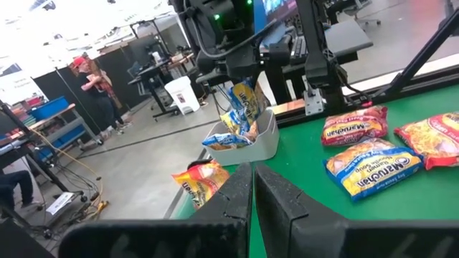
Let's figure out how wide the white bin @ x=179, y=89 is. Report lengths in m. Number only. 0.376
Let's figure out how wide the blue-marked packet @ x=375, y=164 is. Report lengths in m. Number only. 0.137
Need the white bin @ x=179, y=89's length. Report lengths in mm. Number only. 623
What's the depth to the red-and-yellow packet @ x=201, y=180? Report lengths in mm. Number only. 458
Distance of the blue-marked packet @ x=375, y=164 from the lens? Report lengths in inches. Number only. 15.8
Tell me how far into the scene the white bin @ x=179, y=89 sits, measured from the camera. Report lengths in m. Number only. 4.008
